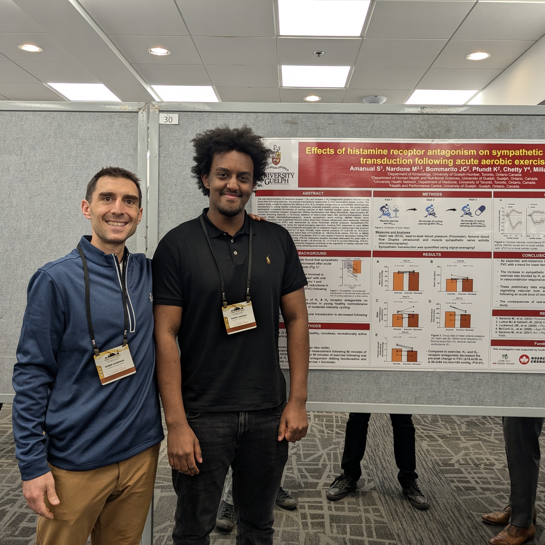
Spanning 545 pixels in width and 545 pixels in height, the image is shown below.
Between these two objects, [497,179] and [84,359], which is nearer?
[84,359]

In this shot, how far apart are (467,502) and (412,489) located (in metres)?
0.30

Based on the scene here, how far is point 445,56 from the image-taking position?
180 inches

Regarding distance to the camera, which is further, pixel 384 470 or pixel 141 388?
pixel 384 470

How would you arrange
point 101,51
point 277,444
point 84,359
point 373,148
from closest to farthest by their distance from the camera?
1. point 84,359
2. point 277,444
3. point 373,148
4. point 101,51

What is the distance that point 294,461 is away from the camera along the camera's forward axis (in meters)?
2.71

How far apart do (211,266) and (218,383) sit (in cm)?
33

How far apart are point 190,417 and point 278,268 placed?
0.50m

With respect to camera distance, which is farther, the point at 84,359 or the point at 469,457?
the point at 469,457

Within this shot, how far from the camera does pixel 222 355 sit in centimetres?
124

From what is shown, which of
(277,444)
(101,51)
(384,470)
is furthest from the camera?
(101,51)

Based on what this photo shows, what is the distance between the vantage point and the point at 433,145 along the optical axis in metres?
1.51

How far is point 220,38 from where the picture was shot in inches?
169

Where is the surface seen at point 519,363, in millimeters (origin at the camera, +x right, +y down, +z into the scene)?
(875, 323, 1524)

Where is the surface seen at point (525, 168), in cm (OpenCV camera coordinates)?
(89, -37, 151)

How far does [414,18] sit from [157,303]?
379 centimetres

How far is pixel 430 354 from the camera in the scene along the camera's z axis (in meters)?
1.53

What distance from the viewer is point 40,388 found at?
1061 millimetres

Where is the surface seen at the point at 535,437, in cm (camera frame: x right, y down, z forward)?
(114, 72, 187)

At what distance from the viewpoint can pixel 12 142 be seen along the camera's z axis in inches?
60.1

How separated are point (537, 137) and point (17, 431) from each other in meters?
1.82

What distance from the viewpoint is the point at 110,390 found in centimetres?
110

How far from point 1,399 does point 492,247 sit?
1821mm
